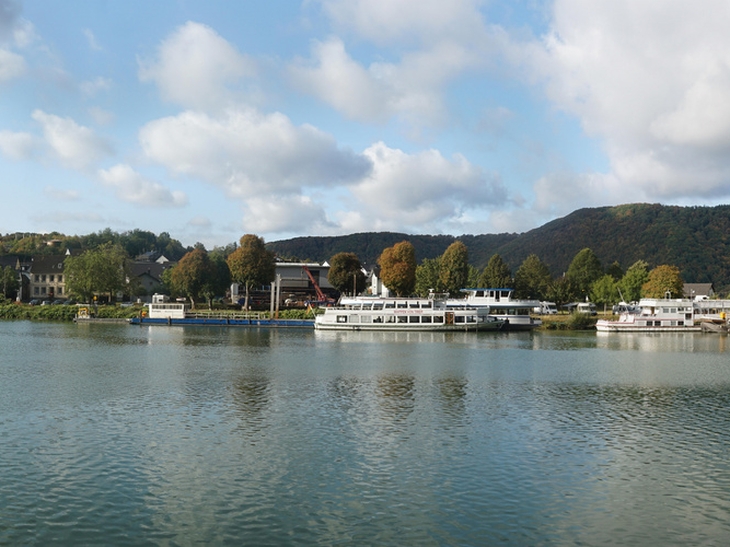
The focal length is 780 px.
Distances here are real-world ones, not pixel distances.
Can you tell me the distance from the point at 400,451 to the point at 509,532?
7.48 m

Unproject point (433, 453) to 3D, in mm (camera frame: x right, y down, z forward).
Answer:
(2042, 5491, 23923)

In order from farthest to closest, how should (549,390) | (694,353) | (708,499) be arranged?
(694,353)
(549,390)
(708,499)

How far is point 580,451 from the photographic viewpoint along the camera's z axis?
24743 millimetres

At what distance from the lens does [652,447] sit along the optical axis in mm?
25583

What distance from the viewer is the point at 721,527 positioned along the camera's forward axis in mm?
17799

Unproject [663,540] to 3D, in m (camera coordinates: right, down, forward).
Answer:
(6.13, 5.55, 16.66)

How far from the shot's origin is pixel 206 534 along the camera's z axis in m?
15.8

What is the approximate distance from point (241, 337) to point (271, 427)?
46.2m

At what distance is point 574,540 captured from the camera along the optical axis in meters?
16.5

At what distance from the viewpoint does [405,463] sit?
74.1 ft

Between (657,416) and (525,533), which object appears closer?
(525,533)

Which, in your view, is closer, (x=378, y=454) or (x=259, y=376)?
(x=378, y=454)

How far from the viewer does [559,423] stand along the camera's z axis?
29231mm

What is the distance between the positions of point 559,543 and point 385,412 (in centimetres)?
1481

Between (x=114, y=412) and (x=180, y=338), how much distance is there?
41125 millimetres

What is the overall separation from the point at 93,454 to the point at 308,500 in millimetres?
7478

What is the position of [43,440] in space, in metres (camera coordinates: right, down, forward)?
(-10.14, 5.27, 23.78)

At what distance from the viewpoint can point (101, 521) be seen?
53.7 feet

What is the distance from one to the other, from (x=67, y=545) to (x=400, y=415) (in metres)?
17.1

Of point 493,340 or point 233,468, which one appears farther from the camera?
point 493,340

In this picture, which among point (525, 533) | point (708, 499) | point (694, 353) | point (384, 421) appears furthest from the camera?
point (694, 353)

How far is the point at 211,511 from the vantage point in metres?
17.4
